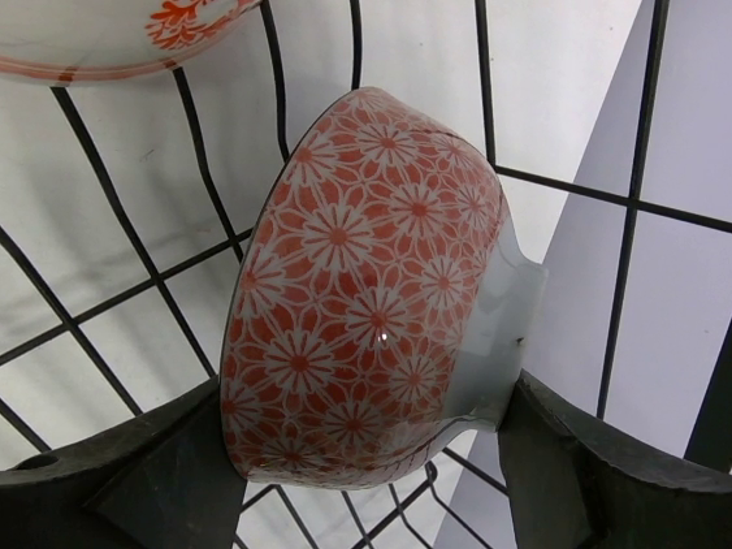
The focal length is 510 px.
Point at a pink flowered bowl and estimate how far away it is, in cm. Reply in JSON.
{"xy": [389, 290], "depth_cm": 9.7}
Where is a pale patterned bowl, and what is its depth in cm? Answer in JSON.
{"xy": [44, 39], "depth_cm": 8.4}
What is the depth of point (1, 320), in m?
0.14
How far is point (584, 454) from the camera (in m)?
0.08
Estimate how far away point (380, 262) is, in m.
0.10
